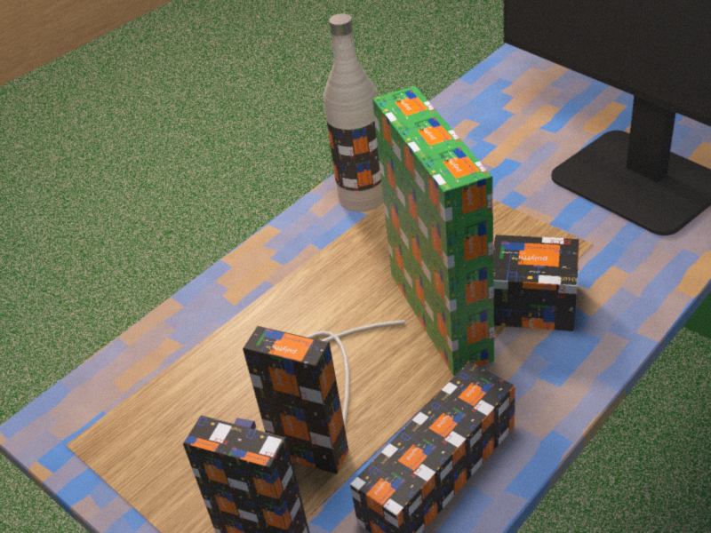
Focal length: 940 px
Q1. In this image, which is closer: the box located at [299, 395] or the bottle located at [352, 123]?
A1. I'd say the box.

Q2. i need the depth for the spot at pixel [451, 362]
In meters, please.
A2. That's 1.16 m.

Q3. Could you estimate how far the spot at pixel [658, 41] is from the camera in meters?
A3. Roughly 1.25 m from the viewpoint.

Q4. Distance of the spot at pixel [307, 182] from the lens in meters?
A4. 2.69 m.

